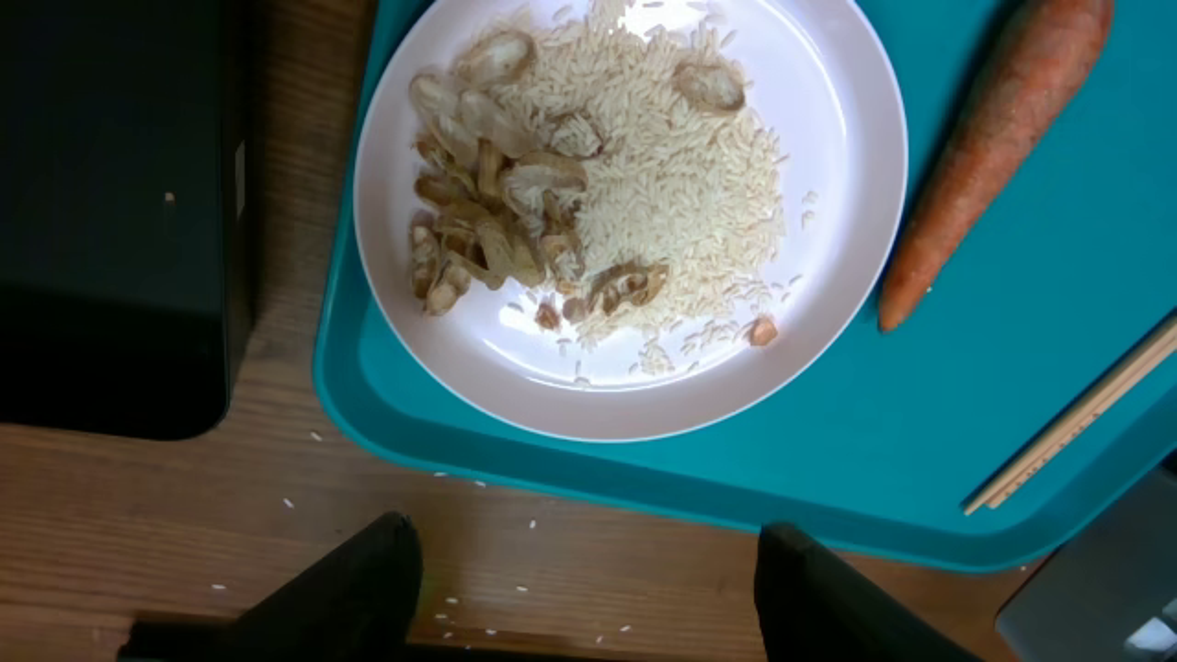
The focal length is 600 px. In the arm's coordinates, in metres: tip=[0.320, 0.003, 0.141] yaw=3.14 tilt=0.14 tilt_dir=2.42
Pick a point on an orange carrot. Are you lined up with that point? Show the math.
Orange carrot: at (1052, 39)
Where the gripper would land: (551, 242)
Error right in the image ≈ 0.153 m
Error up in the image ≈ 0.062 m
Image right, in the arm's axes = (cos(yaw), sin(yaw)) = (cos(3.14), sin(3.14)) = (-1.000, 0.002)
Image up, in the arm's axes = (-sin(yaw), cos(yaw)) = (-0.002, -1.000)
Move = error right · image right + error up · image up = 0.153 · (-1.000, 0.002) + 0.062 · (-0.002, -1.000) = (-0.153, -0.062) m
Goal = tip + move = (0.320, 0.003) + (-0.153, -0.062) = (0.167, -0.059) m
Length of the move = √((-0.153)² + (-0.062)²) = 0.165 m
Lined up (within 0.02 m)? 0.165 ≥ 0.02, so no
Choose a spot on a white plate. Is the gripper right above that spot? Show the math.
White plate: at (806, 48)
Where the gripper would land: (551, 242)
Error right in the image ≈ 0.084 m
Error up in the image ≈ 0.058 m
Image right, in the arm's axes = (cos(yaw), sin(yaw)) = (cos(3.14), sin(3.14)) = (-1.000, 0.002)
Image up, in the arm's axes = (-sin(yaw), cos(yaw)) = (-0.002, -1.000)
Move = error right · image right + error up · image up = 0.084 · (-1.000, 0.002) + 0.058 · (-0.002, -1.000) = (-0.084, -0.058) m
Goal = tip + move = (0.320, 0.003) + (-0.084, -0.058) = (0.236, -0.055) m
Length of the move = √((-0.084)² + (-0.058)²) = 0.102 m
Lined up (within 0.02 m)? 0.102 ≥ 0.02, so no
